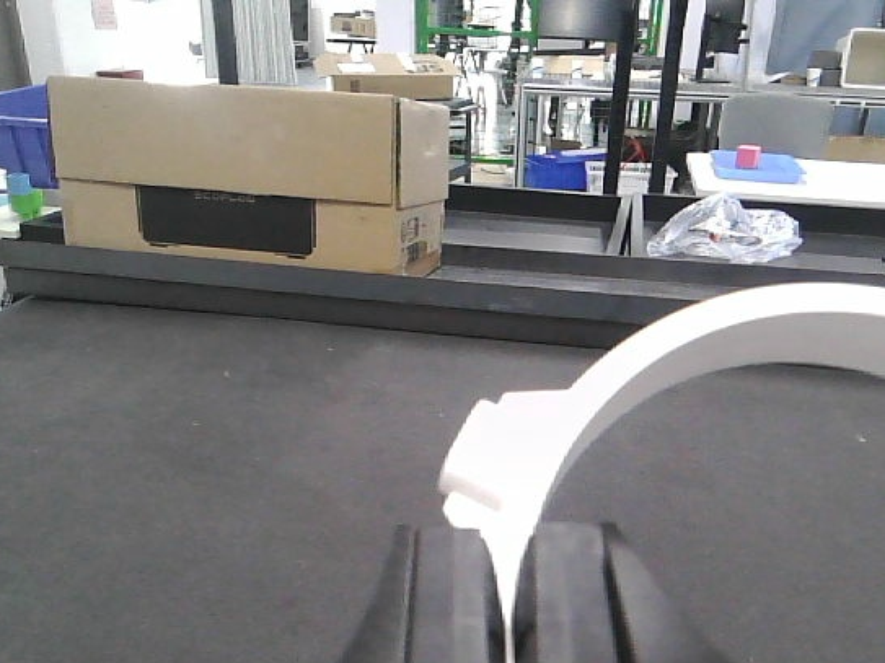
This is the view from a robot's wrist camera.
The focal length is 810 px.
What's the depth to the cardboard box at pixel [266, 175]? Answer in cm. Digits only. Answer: 102.8
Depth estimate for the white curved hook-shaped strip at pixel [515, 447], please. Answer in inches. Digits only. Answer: 6.2
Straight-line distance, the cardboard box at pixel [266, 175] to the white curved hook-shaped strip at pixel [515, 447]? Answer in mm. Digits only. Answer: 956
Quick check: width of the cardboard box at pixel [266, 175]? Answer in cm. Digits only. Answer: 22.3
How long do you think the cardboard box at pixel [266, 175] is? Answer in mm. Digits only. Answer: 510
